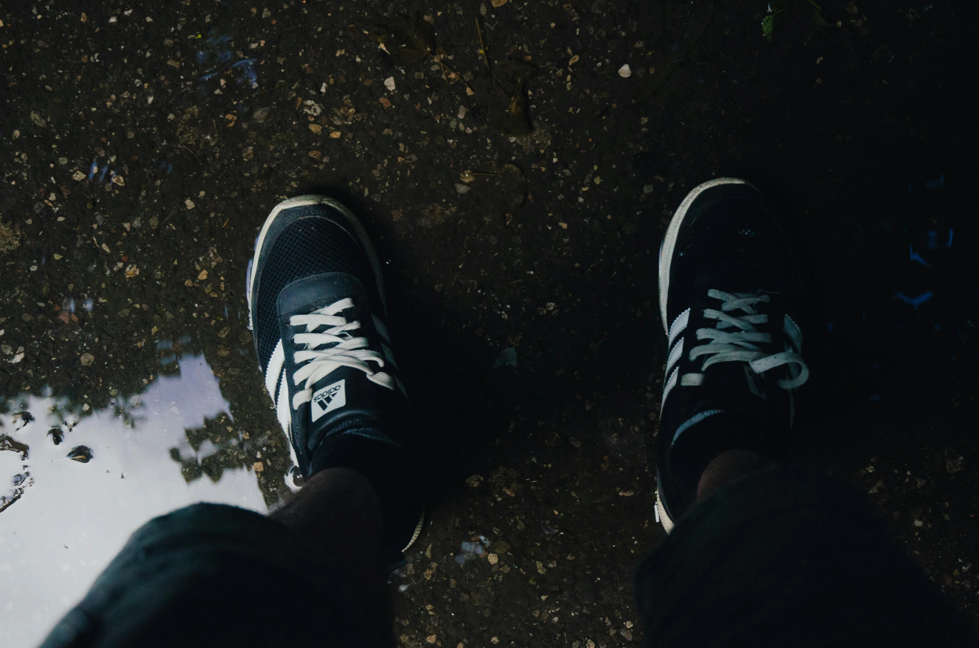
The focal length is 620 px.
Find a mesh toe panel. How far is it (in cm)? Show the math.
Pixel: (304, 262)
Opposite edges: (256, 339), (343, 229)
Size in pixels = sqrt((343 - 256)^2 + (339 - 229)^2) = 140 px
Real size: about 10.8 cm
Distance = focal length * real size / size in pixels = 620 * 10.8 / 140 = 47.8 cm
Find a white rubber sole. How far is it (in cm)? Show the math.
Pixel: (674, 233)
Opposite edges: (663, 329), (708, 180)
Size in pixels = sqrt((708 - 663)^2 + (329 - 180)^2) = 156 px
Real size: about 11.6 cm
Distance = focal length * real size / size in pixels = 620 * 11.6 / 156 = 46.1 cm
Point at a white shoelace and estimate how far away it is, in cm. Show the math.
Pixel: (746, 341)
Opposite edges: (697, 329), (805, 361)
Size in pixels = sqrt((805 - 697)^2 + (361 - 329)^2) = 113 px
Real size: about 8.2 cm
Distance = focal length * real size / size in pixels = 620 * 8.2 / 113 = 45.0 cm
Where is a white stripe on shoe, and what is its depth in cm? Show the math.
Pixel: (274, 370)
Opposite edges: (272, 401), (280, 339)
Size in pixels = sqrt((280 - 272)^2 + (401 - 339)^2) = 63 px
Real size: about 4.8 cm
Distance = focal length * real size / size in pixels = 620 * 4.8 / 63 = 47.2 cm
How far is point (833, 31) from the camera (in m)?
0.453
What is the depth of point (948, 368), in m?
0.461
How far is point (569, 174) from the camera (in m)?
0.470
